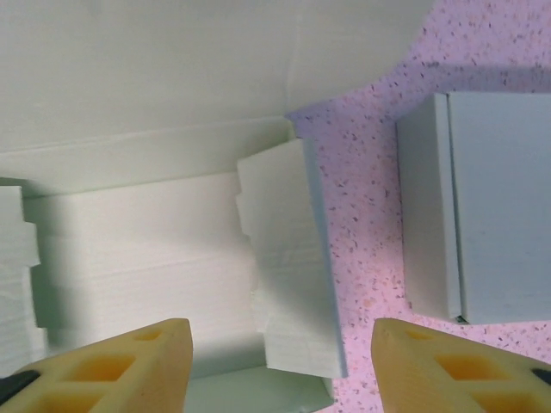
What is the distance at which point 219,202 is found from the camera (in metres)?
0.174

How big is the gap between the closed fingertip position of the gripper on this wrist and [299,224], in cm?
5.4

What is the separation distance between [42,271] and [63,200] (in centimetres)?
3.6

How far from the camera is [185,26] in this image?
0.088m

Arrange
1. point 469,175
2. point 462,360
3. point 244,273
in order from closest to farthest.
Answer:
point 462,360 < point 469,175 < point 244,273

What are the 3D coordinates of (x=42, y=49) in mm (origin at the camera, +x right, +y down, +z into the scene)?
(-60, -41, 86)

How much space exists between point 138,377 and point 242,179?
0.345 feet

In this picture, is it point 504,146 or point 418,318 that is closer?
point 504,146

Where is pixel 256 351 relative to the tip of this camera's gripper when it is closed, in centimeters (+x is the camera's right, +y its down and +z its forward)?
(-1.2, 3.7, 7.8)

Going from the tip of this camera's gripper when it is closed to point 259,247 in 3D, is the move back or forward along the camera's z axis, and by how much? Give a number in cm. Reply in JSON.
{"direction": "forward", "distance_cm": 5.9}

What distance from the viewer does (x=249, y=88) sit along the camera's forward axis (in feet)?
0.386

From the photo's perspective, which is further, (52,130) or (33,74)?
(52,130)

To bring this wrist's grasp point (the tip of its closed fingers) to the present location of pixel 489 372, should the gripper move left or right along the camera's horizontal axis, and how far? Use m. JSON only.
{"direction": "right", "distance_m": 0.040}

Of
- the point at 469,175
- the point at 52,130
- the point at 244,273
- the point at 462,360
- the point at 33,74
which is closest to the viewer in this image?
the point at 462,360

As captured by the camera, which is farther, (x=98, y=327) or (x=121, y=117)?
(x=98, y=327)

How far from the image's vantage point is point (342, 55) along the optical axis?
0.363 ft

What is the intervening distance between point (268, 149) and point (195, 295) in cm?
8.1

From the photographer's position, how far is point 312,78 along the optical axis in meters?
0.120

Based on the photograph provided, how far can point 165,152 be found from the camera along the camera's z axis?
0.147 meters

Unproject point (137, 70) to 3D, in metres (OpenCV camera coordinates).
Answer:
(-0.041, -0.041, 0.099)

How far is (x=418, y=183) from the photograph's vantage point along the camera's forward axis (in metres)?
0.165

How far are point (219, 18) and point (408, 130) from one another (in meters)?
0.120

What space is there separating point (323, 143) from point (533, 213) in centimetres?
10.3

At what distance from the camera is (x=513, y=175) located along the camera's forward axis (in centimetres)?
14.9

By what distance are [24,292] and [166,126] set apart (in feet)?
0.323

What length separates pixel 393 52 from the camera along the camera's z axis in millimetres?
113

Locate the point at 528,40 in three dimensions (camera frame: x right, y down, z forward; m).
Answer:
(0.153, -0.104, 0.203)
